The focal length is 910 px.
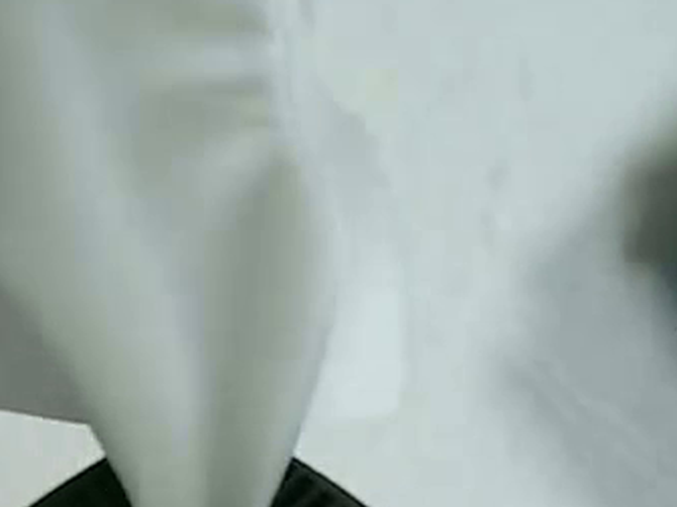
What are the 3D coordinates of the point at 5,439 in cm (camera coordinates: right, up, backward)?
(-9.6, -5.3, -25.2)

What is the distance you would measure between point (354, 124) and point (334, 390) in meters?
0.078

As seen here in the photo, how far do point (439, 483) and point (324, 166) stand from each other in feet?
0.338

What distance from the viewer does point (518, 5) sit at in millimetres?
275

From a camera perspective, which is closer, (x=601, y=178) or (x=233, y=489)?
(x=233, y=489)

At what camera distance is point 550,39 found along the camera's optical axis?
0.277m

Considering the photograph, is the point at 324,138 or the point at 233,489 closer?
the point at 233,489

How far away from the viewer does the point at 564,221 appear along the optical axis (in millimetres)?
282

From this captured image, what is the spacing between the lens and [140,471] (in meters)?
0.125

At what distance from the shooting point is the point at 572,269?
0.283m

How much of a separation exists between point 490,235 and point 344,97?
0.059 metres

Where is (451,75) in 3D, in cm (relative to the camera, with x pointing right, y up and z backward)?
(3.2, 5.1, -27.2)

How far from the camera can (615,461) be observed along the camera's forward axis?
0.951 ft

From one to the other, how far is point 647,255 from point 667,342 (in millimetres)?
28

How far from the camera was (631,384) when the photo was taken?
289mm

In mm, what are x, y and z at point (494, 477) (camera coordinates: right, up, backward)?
(48, -69, -282)

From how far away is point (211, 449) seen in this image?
5.11 inches

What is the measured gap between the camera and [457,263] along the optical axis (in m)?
0.276

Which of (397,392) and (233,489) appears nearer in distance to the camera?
(233,489)

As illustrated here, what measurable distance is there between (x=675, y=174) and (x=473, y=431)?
0.098m

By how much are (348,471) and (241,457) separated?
0.149m
